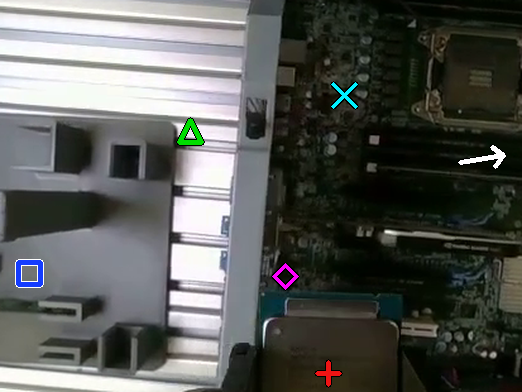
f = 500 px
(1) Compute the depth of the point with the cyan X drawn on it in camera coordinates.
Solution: ~38.8 cm
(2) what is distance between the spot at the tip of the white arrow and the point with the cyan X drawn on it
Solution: ~13.3 cm
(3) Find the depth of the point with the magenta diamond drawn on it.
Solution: ~39.3 cm
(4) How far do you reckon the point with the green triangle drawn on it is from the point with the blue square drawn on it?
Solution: ~17.9 cm
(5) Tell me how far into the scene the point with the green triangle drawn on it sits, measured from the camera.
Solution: ~42.1 cm
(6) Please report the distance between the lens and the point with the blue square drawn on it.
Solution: ~42.5 cm
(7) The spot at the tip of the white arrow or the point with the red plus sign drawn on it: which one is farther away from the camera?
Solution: the spot at the tip of the white arrow
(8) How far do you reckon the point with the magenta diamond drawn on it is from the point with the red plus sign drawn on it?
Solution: ~23.8 cm
